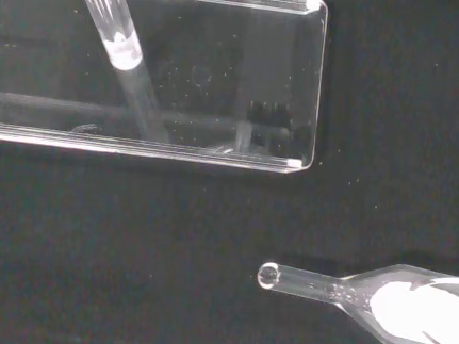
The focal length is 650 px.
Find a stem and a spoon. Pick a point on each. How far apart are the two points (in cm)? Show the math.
Stem: at (104, 3), depth ≈ 27.1 cm
Spoon: at (412, 313), depth ≈ 28.7 cm
Offset in the image plane ≈ 18.7 cm
Depth offset = 28.7 − 27.1 = 1.6 cm
Distance = √(offset in the image plane² + depth offset²) = √(18.7² + 1.6²) = 18.8 cm
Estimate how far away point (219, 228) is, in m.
0.30
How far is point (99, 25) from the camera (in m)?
0.29
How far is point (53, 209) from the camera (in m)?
0.30
